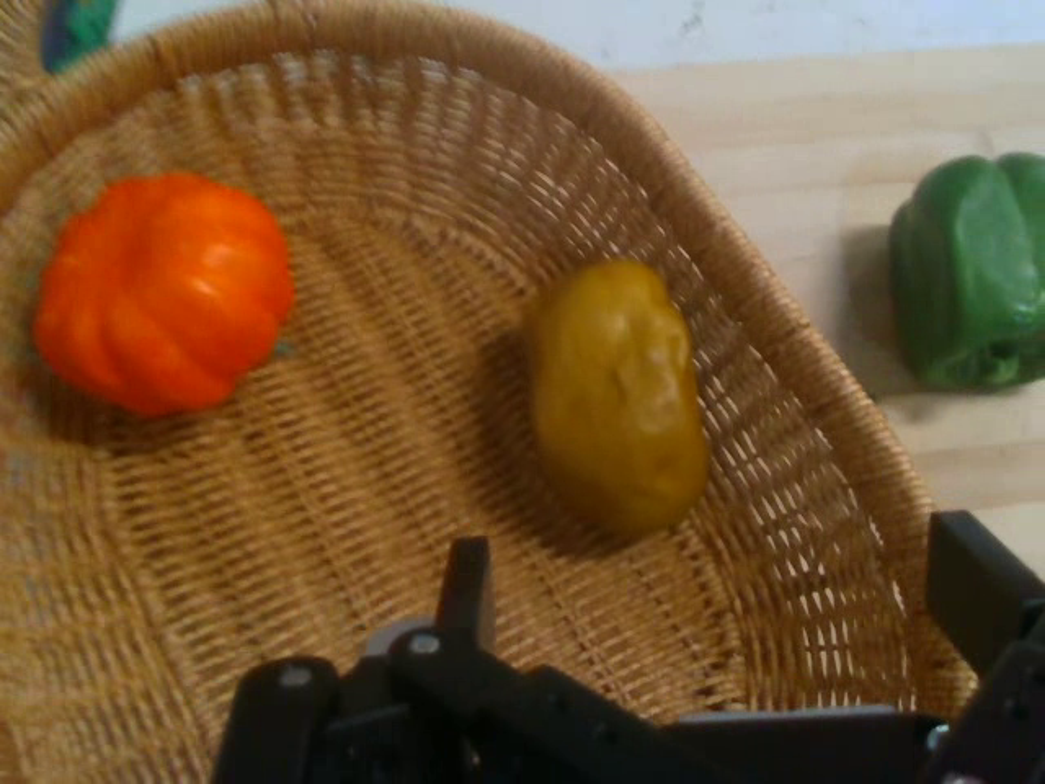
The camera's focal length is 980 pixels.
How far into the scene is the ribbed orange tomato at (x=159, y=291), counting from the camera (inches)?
I'd estimate 12.1 in.

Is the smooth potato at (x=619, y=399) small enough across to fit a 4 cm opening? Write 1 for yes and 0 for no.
0

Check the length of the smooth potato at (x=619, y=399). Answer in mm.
About 93 mm, I think.

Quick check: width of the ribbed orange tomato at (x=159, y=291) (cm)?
Just about 7.7 cm.

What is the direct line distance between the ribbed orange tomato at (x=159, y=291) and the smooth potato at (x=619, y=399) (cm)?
About 14.7 cm apart.

